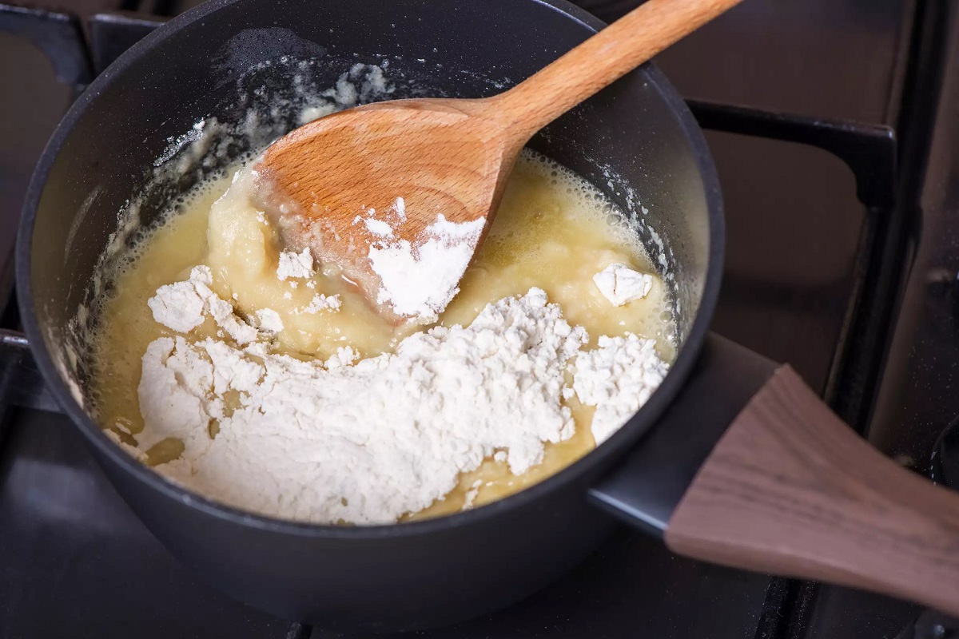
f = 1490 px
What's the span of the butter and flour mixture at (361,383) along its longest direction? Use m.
about 0.141 meters

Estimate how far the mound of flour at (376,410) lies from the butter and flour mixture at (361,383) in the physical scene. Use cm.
about 1.3 centimeters

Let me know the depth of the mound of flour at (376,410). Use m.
about 0.351 meters

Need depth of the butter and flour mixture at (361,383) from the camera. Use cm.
about 36.2 centimeters

